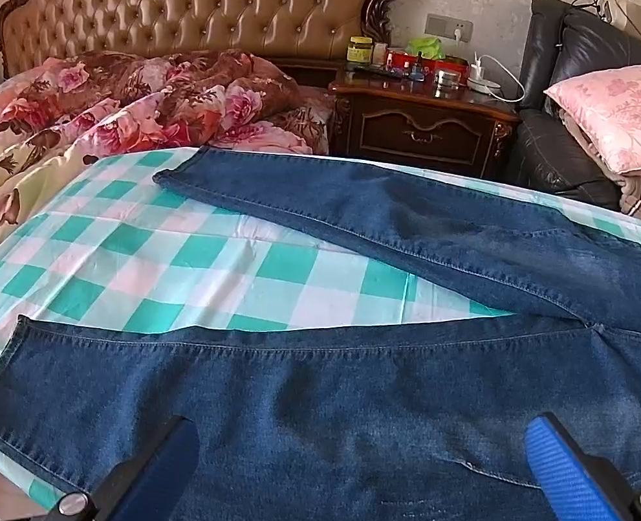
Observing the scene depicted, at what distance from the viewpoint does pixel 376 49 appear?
1.274m

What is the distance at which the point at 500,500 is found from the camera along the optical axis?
0.226 meters

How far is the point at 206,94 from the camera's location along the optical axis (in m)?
0.997

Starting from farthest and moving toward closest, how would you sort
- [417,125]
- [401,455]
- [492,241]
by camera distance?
1. [417,125]
2. [492,241]
3. [401,455]

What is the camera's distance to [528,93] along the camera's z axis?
1.090 meters

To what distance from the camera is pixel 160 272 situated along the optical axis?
440 mm

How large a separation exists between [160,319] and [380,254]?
248 mm

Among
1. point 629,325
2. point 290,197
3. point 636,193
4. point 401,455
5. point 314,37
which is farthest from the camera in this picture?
point 314,37

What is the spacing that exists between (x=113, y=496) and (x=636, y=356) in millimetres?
440

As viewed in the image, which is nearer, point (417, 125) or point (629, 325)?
point (629, 325)

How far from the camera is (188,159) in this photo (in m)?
0.669

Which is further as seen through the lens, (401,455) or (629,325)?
(629,325)

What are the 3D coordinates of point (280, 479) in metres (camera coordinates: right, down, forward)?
(-0.032, 0.153, 0.253)

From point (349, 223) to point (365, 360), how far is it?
19.7 cm

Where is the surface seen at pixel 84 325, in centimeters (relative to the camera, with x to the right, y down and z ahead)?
(-25.3, 6.1, 36.8)

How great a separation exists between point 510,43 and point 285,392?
1.516 m

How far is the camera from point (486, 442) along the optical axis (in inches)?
10.37

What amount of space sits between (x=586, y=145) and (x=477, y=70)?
1.769 ft

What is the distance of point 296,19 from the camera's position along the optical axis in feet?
4.285

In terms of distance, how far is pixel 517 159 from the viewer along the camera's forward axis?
99.1 centimetres

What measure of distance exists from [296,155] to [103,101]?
799 mm

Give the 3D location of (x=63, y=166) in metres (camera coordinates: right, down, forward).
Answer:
(-0.534, -0.208, 0.687)

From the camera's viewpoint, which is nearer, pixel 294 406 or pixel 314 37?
pixel 294 406
